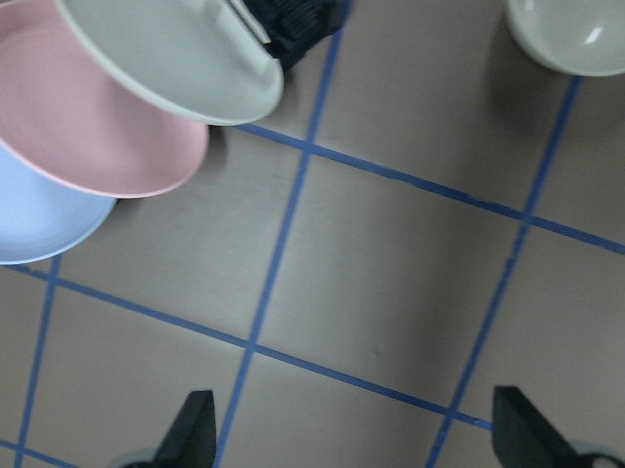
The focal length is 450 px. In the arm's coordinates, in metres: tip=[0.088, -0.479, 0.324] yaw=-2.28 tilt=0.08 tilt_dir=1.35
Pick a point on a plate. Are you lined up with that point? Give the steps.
Plate: pixel (72, 124)
Spot straight below the gripper: (350, 241)
Error right in the picture ~ -0.254 m
Error up in the picture ~ 0.124 m
Picture right, in the arm's axes = (cos(yaw), sin(yaw)) = (cos(-2.28), sin(-2.28)) = (-0.651, -0.759)
Picture up, in the arm's axes = (-sin(yaw), cos(yaw)) = (0.759, -0.651)
Move = error right * picture right + error up * picture up = -0.254 * (-0.651, -0.759) + 0.124 * (0.759, -0.651) = (0.259, 0.112) m
Target = tip + move = (0.088, -0.479) + (0.259, 0.112) = (0.347, -0.367) m
Length of the move = sqrt(0.259**2 + 0.112**2) = 0.282 m
Lined up (within 0.02 m)? 0.282 >= 0.02, so no
